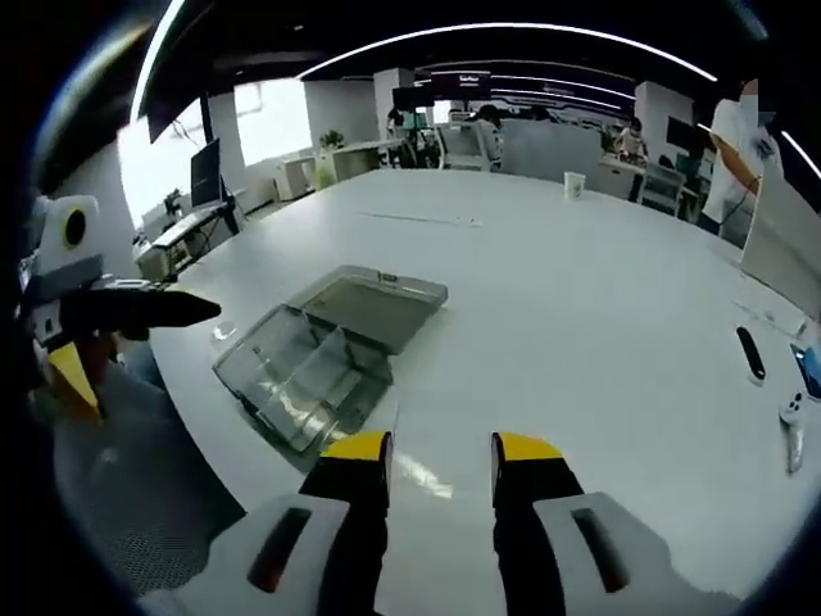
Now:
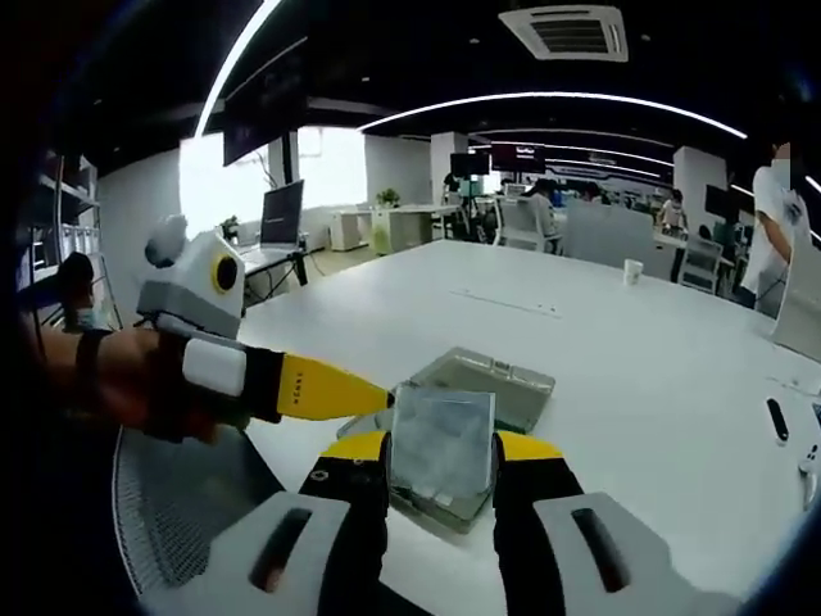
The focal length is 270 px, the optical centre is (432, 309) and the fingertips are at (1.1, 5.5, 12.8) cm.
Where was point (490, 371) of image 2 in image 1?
[379, 285]
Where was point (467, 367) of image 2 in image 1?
[357, 284]
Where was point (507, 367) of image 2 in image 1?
[394, 279]
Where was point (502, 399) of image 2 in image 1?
[381, 312]
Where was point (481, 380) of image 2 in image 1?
[366, 295]
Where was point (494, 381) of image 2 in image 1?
[381, 295]
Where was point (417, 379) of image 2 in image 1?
[298, 301]
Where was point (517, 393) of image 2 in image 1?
[402, 305]
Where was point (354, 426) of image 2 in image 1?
[232, 356]
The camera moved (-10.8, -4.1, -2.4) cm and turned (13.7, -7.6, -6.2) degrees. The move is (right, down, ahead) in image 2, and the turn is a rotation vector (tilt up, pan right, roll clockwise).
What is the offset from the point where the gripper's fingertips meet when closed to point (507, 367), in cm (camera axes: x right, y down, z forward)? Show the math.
Match in image 1: (394, 279)
Lens distortion: small
Corrected for the turn = (394, 279) rotated by (-13.7, 7.6, 6.2) degrees = (430, 342)
Disparity in x = 430 - 507 = -77 px
Pixels from centre = 430 - 432 = -2 px
Depth = (focal length · move right - pixels from centre · move ahead) / disparity = (270 · (-10.8) - (-2) · (-2.4)) / (-77) = (-2916 - 4.8) / (-77) = -2920.8 / (-77) = 37.9 cm
Right of the camera ≈ 11.0 cm
Down from the camera ≈ 8.4 cm
Offset = (right, down, depth) - fingertips = (11.0, 8.4, 37.9) - (1.1, 5.5, 12.8) = (9.9, 2.9, 25.1) cm
If I closed now, would that point be between the fingertips? no
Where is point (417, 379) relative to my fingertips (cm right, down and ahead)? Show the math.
Match in image 1: (298, 301)
Lens distortion: too large to triangulate
Depth ≈ 34.6 cm
Right of the camera = (x - centre x) · depth / focal length = (417 - 432) · 34.6 / 270 = -1.9 cm
Down from the camera = (y - centre y) · depth / focal length = (379 - 309) · 34.6 / 270 = 9.0 cm
Offset = (right, down, depth) - fingertips = (-1.9, 9.0, 34.6) - (1.1, 5.5, 12.8) = (-3.0, 3.5, 21.8) cm
If I closed now, would that point be between the fingertips? no
